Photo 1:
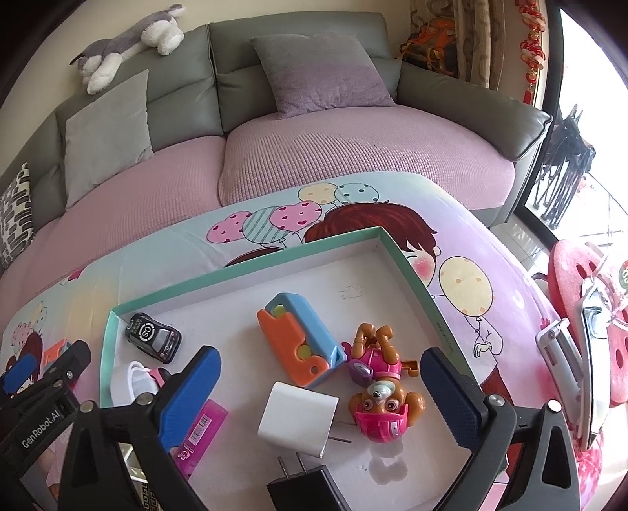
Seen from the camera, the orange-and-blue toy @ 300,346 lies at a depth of 15.7cm.
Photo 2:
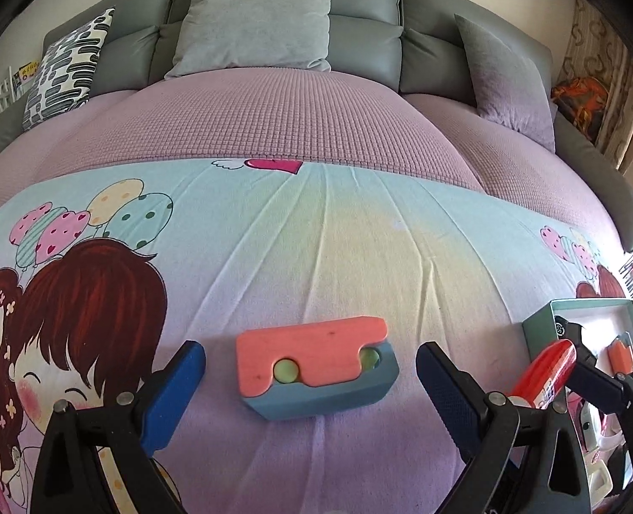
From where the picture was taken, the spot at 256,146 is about 25.5cm away.
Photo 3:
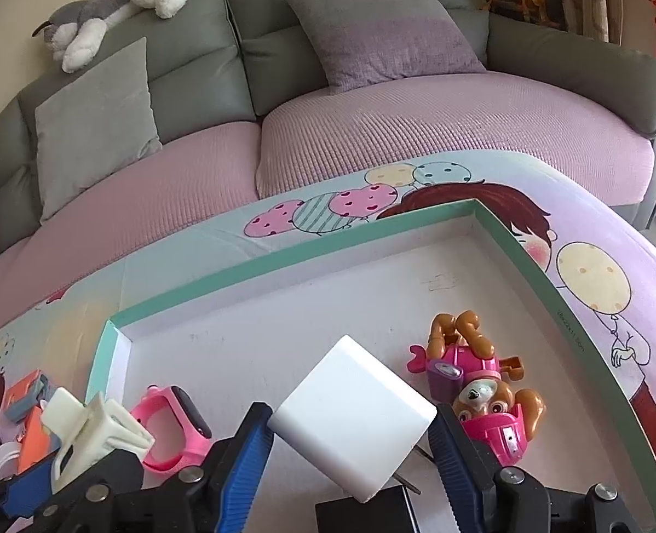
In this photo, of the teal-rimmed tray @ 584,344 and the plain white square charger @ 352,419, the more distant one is the teal-rimmed tray.
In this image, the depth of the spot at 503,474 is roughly 6.4cm.
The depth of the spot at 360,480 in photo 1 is 11.9cm.
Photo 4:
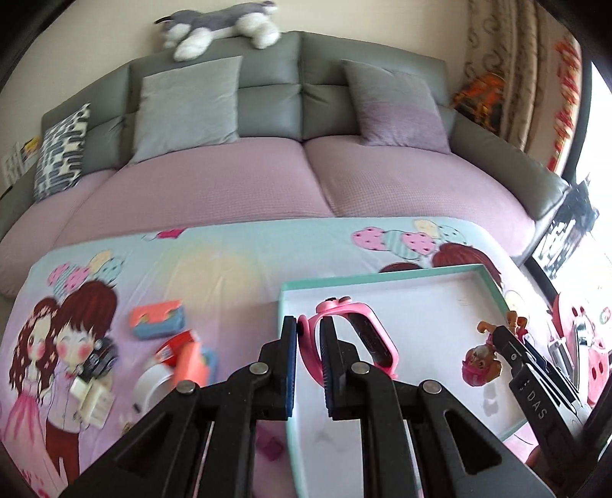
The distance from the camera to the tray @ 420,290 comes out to 28.1cm.
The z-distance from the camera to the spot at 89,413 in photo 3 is 10.7cm.
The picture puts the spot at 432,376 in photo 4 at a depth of 20.4cm.
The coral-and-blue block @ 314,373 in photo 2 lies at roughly 9.8cm from the camera.
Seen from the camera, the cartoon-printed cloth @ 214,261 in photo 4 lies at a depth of 31.2cm.
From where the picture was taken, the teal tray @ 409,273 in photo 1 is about 19.1cm away.
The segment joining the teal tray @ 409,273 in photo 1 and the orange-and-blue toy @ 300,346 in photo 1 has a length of 10.6cm.
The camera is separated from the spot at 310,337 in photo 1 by 15.7cm.
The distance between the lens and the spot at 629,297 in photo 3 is 15.7cm.
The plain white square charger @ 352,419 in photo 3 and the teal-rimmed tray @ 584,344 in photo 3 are 12.5cm apart.
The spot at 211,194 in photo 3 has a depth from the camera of 45.2cm.
